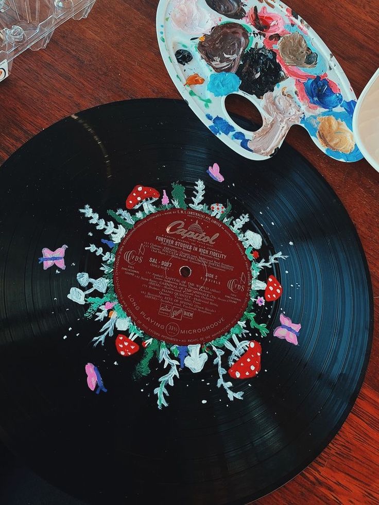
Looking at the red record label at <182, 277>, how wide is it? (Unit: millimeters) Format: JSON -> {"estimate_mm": 100}
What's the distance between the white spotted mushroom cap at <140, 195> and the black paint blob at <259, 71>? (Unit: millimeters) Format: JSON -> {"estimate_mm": 133}
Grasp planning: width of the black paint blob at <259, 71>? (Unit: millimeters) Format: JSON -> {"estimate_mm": 37}
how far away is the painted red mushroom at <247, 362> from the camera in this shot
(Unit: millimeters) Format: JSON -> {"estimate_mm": 478}
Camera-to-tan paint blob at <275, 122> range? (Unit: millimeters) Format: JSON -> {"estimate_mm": 518}
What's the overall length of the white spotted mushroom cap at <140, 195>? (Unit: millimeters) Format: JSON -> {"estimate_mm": 24}
